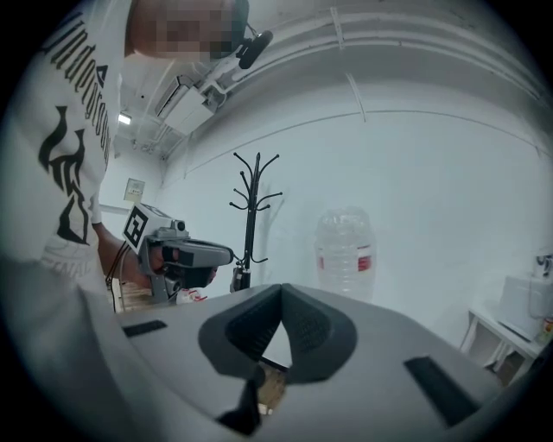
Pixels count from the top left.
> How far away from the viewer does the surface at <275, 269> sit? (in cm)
About 91 cm
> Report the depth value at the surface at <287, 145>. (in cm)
About 102 cm
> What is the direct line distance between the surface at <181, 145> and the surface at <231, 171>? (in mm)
About 2449 mm
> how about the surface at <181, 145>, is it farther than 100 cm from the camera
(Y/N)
Y
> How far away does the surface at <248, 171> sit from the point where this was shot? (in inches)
About 47 in
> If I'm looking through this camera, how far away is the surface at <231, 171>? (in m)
About 1.32 m
